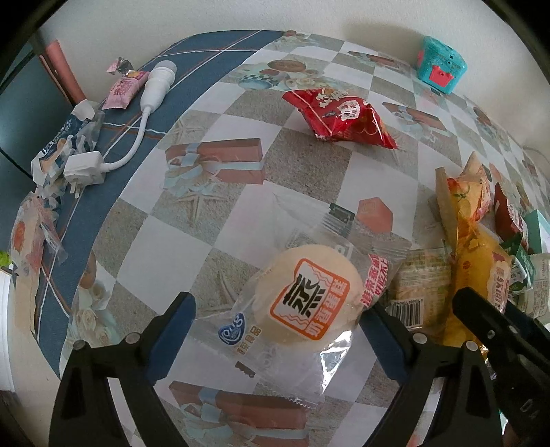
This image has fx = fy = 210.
What's the camera depth reading for point <416, 287>? Report lengths in centimeters. Number only. -> 10.5
closer one? point <192, 341> / point <173, 162> -> point <192, 341>
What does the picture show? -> A black gripper reaches toward a clear plastic pack with a round item inside, with colourful snack packets and a white cable nearby on a table.
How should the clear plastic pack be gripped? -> Grip it gently around the middle so that the wrapper and the round item inside aren't crushed.
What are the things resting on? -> They are on a table with a grey and white checked cover that has a dark blue striped border.
What is the distance between point <416, 287> and the red snack bag at <340, 117>, measured point to point? Report lengths in centimeters. Number only. -> 12.4
